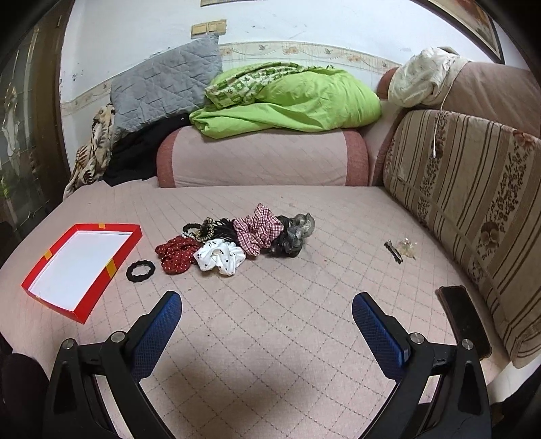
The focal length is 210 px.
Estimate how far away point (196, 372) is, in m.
0.195
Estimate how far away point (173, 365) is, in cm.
19.7
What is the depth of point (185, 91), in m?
0.660
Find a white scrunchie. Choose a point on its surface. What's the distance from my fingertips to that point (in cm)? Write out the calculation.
Where the fingertips would meet: at (268, 290), depth ≈ 12.9 cm
White scrunchie: at (218, 253), depth ≈ 32.1 cm
Ahead = object depth - fingertip depth = 32.1 - 12.9 = 19.2 cm
Right of the fingertips ≈ -7.7 cm
Down from the fingertips ≈ -0.5 cm
Distance = √(ahead² + right² + down²) = √(19.2² + (-7.7)² + (-0.5)²) = 20.7 cm
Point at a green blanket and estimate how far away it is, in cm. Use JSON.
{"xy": [314, 99], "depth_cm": 58.5}
